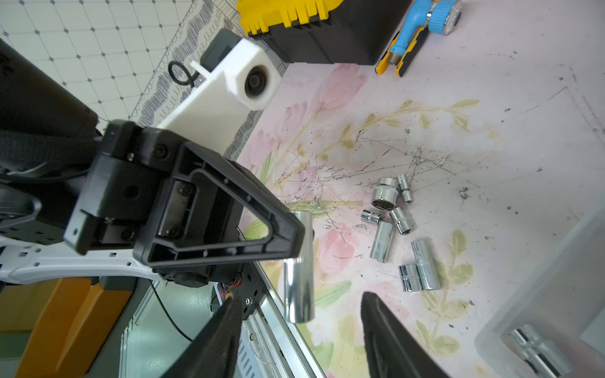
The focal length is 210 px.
To bring the fingertips to the socket located at (297,287), the gripper must move 2mm to the left, 4mm up and 6mm forward.
For the fingertips to be even with the storage box located at (537,294), the arm must advance 61mm.
To line the gripper up with the storage box located at (537,294), it needs to move 201mm to the right.
